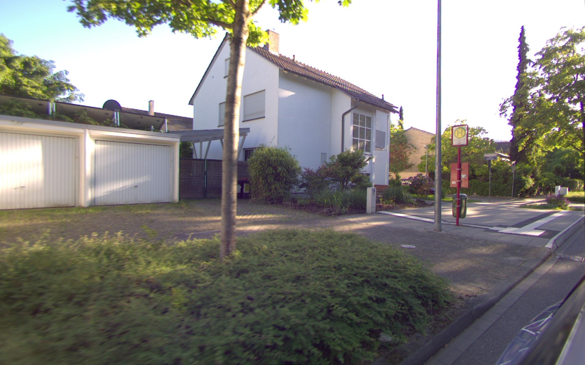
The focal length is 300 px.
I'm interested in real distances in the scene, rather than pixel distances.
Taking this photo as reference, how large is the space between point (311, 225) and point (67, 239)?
212 inches

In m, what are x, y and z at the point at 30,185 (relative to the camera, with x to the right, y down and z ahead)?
(-7.47, 0.17, 8.77)

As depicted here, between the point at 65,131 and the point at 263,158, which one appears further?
the point at 263,158

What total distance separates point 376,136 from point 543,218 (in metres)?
9.62

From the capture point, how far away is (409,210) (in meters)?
12.2

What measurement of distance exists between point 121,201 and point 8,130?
351cm

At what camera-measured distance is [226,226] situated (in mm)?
7649

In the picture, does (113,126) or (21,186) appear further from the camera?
(113,126)

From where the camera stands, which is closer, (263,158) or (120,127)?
(120,127)

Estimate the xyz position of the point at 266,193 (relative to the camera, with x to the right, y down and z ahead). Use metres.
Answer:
(-0.94, 0.59, 12.75)

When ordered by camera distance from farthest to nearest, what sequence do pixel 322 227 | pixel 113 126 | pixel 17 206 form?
pixel 113 126
pixel 17 206
pixel 322 227

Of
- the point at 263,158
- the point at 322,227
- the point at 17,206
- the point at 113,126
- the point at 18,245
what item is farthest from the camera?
the point at 263,158

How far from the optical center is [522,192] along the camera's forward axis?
26200 millimetres

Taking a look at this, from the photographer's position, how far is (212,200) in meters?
12.6

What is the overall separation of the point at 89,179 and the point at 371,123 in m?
14.7

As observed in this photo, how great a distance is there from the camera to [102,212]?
28.2 ft

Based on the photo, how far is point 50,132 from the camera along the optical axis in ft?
29.6

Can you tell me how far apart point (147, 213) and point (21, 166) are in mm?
3720

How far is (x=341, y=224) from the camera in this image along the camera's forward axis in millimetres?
8567

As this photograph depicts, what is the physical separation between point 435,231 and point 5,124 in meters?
12.0

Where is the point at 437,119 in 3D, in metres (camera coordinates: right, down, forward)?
(4.16, -1.59, 8.44)

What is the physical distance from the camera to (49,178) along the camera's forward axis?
9059 mm

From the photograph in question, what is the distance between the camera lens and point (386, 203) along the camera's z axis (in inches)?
525
